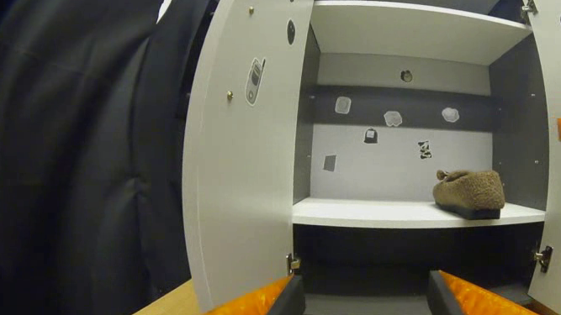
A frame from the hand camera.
[request] What's the additional depth of the point at (x=480, y=169) compared with the point at (x=510, y=166)? [centimetres] Tell me briefly.
[reply] 15.4 centimeters.
[request] Would you say the point at (x=206, y=77) sits under 30 centimeters away from the camera?
[reply] Yes
[request] Need depth of the point at (x=506, y=205) from the camera. [centimetres] Tell me briefly.
[reply] I'd estimate 43.9 centimeters.
[request] How far does the camera sit from the point at (x=219, y=176)? [centimetres] Tell me briefly.
[reply] It's 22.3 centimeters away.
[request] I need to know which of the point at (x=464, y=139) and the point at (x=484, y=215) is farther from the camera. Tell me briefly.
[reply] The point at (x=464, y=139) is deeper.
